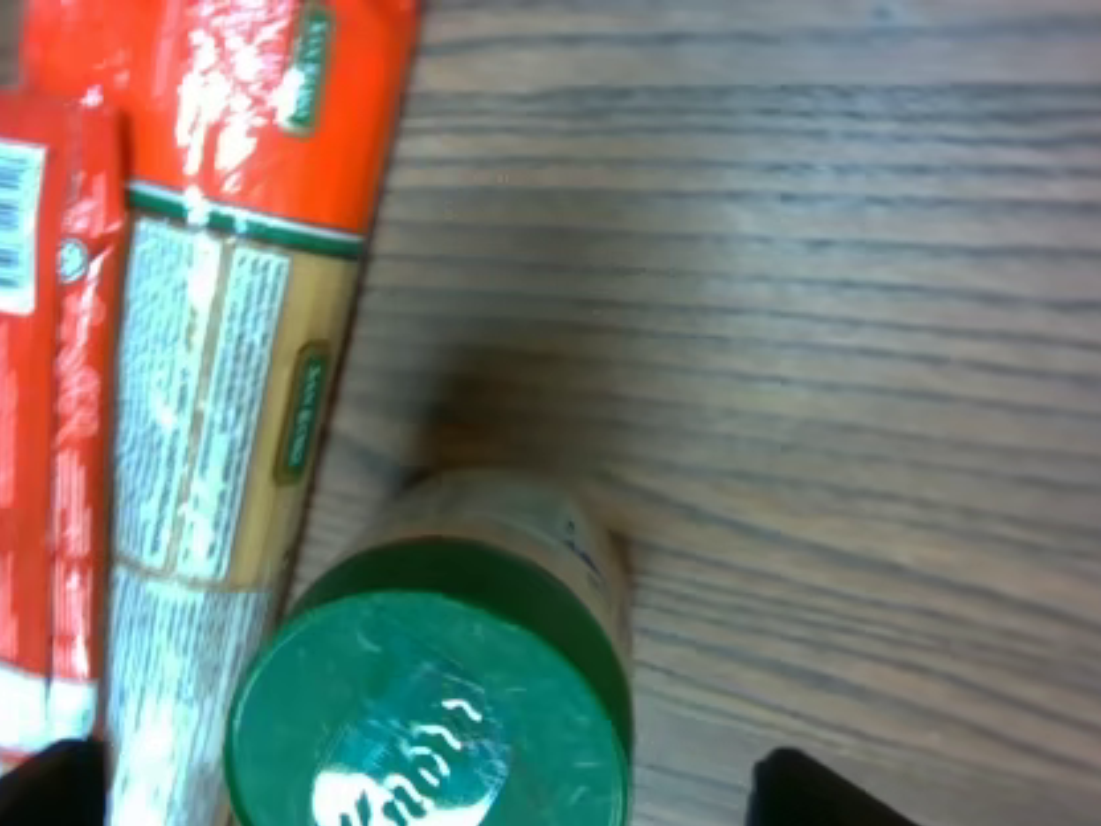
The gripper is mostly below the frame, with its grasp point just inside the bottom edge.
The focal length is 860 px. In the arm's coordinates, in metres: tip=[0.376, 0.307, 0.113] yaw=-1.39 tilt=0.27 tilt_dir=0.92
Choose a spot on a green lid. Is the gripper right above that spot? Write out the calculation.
Green lid: at (427, 750)
Where the gripper would land: (475, 656)
Offset right in the picture ≈ -0.007 m
Offset up in the picture ≈ -0.016 m
Picture right, in the arm's axes = (cos(yaw), sin(yaw)) = (cos(-1.39), sin(-1.39)) = (0.180, -0.984)
Picture up, in the arm's axes = (-sin(yaw), cos(yaw)) = (0.984, 0.180)
Move = offset right × picture right + offset up × picture up = -0.007 × (0.180, -0.984) + (-0.016) × (0.984, 0.180) = (-0.017, 0.004) m
New position = tip + move = (0.376, 0.307) + (-0.017, 0.004) = (0.359, 0.311) m
Distance to move = √((-0.017)² + 0.004²) = 0.017 m
Lined up (within 0.02 m)? 0.017 < 0.02, so yes
